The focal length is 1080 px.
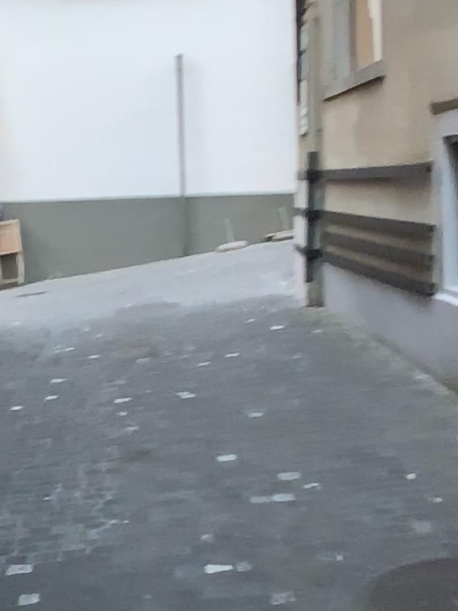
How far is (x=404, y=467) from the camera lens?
4.81 m

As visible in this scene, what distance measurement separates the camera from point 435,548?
12.6 feet

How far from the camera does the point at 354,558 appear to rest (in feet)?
12.5

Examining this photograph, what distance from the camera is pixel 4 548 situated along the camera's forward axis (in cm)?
410

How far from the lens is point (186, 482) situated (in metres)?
4.80

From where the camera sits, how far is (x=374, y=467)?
4.84 m
